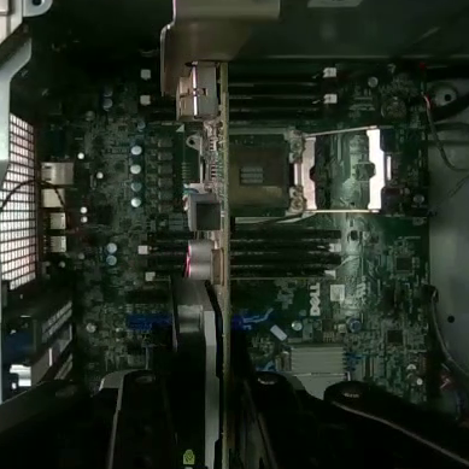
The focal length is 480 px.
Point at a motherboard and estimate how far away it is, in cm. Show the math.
Position in the image: (324, 180)
Endpoints: (45, 231), (427, 233)
Span in pixels = sqrt((427 - 45)^2 + (233 - 231)^2) = 382 px
True span ≈ 30.4 cm
Depth = focal length * true span / span in pixels = 480 * 30.4 / 382 = 38.2 cm
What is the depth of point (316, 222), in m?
0.380
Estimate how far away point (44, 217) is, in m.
0.363
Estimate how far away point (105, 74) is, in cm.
38.4
